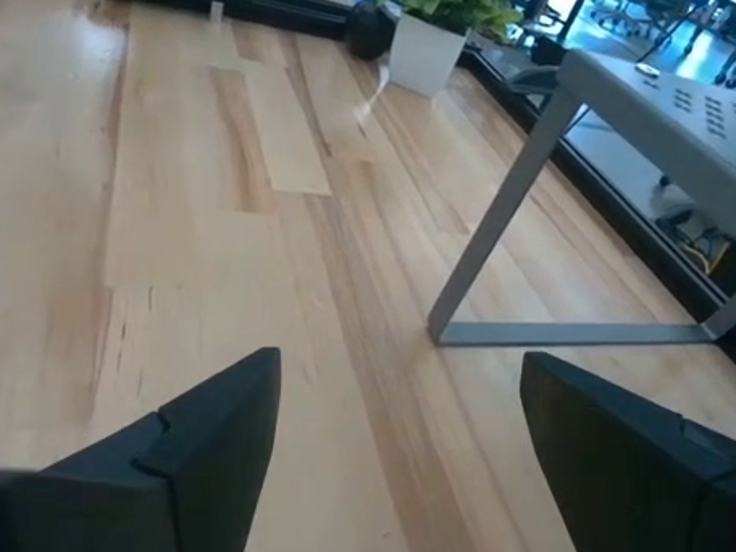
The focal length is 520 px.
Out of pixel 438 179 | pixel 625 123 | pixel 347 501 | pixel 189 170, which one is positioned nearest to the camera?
pixel 625 123

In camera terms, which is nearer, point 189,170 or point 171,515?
point 171,515

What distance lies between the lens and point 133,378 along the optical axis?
212mm

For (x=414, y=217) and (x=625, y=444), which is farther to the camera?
(x=414, y=217)

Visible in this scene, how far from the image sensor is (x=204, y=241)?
285 mm

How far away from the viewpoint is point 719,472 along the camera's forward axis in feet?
0.202

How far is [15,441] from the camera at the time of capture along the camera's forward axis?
18.1cm

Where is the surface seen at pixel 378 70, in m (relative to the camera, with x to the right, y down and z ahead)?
(0.011, -0.217, 0.560)

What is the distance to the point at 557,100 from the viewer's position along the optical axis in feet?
0.651

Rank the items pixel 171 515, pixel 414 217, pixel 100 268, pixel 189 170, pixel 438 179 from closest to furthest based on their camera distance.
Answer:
pixel 171 515 → pixel 100 268 → pixel 189 170 → pixel 414 217 → pixel 438 179

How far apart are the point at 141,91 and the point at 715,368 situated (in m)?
0.437

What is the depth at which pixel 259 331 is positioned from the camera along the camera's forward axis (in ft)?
0.819

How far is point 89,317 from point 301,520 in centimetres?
12.5

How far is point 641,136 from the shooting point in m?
0.162

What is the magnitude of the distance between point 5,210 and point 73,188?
36 mm

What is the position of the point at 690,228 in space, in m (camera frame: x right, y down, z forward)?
(1.451, -0.214, 2.385)

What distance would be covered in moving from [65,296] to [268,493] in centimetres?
12.6

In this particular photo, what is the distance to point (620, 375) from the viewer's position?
1.003 feet

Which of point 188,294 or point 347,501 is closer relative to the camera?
point 347,501

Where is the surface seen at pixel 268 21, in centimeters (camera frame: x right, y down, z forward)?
(-10.5, -26.8, 55.7)

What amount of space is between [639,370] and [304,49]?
1.414ft

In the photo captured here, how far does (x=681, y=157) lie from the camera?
0.148 meters

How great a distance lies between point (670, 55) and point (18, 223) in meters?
4.076
